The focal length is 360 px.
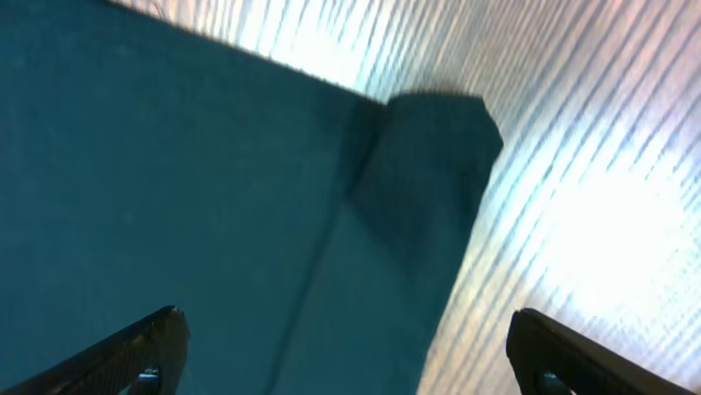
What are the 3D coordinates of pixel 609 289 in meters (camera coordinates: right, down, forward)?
(0.162, 0.057, 0.218)

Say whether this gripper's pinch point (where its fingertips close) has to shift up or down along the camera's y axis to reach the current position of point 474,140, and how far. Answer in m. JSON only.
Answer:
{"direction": "up", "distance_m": 0.066}

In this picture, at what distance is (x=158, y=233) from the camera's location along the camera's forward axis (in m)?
0.263

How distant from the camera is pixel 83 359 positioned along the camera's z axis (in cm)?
6.4

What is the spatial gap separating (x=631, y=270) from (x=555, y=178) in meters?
0.076

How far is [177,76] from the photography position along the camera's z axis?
0.220m

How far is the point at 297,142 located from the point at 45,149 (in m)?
0.192

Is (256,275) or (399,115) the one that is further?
(256,275)

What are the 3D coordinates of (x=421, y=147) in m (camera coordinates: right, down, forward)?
(0.043, -0.028, 0.205)

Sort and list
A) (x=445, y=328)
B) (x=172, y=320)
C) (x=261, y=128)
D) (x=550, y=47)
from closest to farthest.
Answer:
(x=172, y=320) → (x=550, y=47) → (x=261, y=128) → (x=445, y=328)

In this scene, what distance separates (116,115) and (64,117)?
1.67 inches

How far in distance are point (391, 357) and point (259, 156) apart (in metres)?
0.174

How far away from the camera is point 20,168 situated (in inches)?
10.44

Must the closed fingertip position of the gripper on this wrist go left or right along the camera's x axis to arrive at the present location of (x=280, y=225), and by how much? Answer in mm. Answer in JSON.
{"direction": "left", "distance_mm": 45}

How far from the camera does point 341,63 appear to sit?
0.660 feet

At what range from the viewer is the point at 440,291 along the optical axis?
0.781 ft

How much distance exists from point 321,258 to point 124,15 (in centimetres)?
19.5

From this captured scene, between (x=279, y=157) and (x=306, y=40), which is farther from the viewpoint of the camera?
(x=279, y=157)

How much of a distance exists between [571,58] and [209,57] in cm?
20.1

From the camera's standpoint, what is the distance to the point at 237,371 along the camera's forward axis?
296 mm

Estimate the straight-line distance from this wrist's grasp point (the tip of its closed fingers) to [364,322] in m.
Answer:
0.172

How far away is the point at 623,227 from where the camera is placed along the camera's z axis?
20.4 cm

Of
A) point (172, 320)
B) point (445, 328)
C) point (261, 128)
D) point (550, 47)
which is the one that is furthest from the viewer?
point (445, 328)

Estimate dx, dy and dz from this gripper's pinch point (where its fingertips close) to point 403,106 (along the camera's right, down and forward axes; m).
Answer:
(0.032, -0.085, 0.106)

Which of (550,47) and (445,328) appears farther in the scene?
(445,328)

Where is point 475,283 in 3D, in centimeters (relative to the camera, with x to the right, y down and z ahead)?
(8.4, 5.7, 23.2)

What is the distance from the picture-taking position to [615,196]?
0.199m
